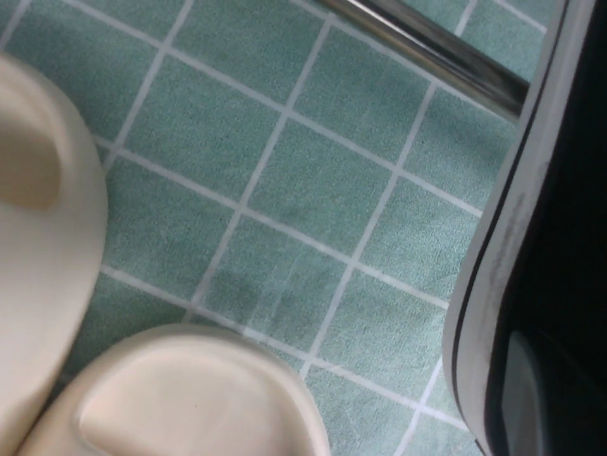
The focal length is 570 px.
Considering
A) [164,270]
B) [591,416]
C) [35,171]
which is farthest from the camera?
[164,270]

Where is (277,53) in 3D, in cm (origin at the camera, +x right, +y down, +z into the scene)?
(-1.0, -6.5, 21.6)

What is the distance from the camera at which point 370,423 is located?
0.716 ft

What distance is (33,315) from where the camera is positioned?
16.1 cm

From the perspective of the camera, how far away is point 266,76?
215 mm

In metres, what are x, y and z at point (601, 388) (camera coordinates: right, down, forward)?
(0.049, 0.026, 0.093)

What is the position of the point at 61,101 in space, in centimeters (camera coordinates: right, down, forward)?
(-7.8, -4.1, 18.9)

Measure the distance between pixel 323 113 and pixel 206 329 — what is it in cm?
9.1

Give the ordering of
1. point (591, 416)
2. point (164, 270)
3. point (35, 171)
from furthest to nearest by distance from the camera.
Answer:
point (164, 270) → point (35, 171) → point (591, 416)

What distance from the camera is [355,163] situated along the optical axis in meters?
0.219

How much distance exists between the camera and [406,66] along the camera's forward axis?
224 millimetres

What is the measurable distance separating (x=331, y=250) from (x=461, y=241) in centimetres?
5.3

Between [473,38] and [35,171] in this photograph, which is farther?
[473,38]

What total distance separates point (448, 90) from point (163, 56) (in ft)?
0.359

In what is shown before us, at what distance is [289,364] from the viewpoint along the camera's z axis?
214 millimetres

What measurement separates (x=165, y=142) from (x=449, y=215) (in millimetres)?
112

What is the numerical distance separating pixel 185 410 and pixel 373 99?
13.2 centimetres

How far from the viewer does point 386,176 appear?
0.221 metres

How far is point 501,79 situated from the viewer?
15.9cm

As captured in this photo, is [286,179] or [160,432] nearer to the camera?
[160,432]

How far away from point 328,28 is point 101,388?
0.150 meters

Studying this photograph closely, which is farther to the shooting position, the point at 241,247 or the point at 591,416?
the point at 241,247

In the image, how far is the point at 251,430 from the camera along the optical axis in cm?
19.2
